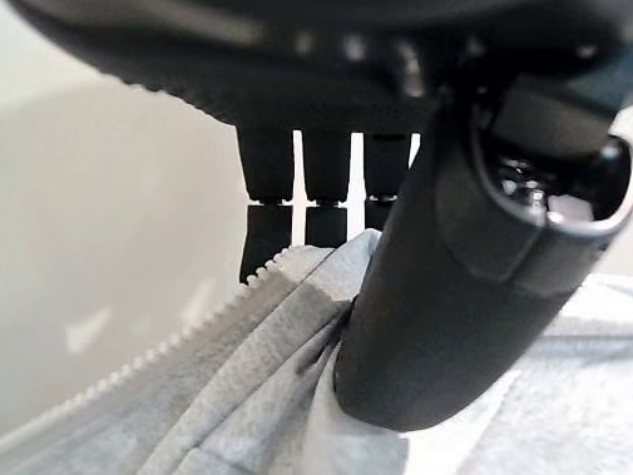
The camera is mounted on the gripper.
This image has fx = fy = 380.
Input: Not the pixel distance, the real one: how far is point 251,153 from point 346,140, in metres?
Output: 0.030
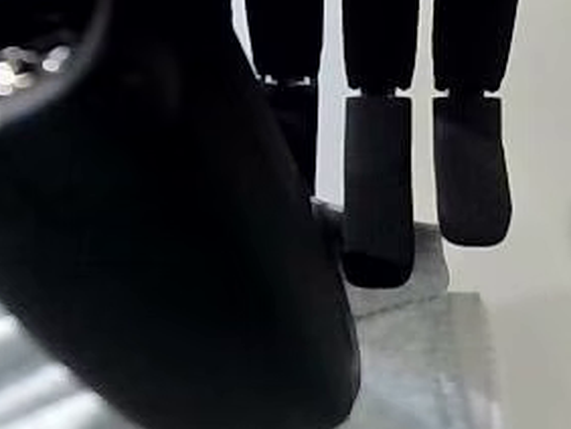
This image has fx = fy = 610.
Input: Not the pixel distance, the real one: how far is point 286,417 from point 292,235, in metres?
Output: 0.030
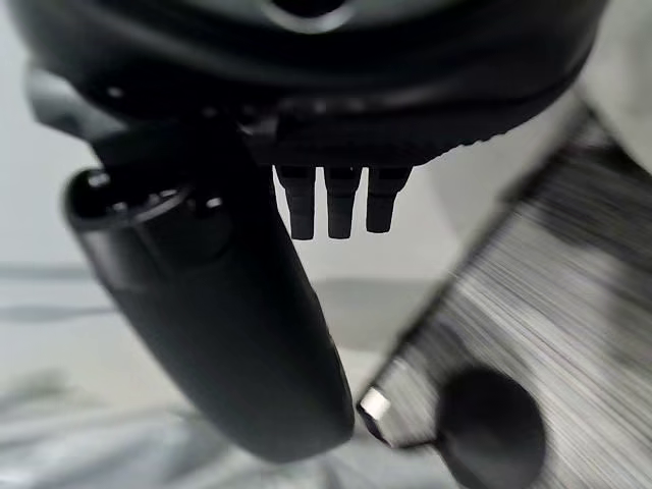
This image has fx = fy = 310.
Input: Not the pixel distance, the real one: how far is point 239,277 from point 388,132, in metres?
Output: 0.044
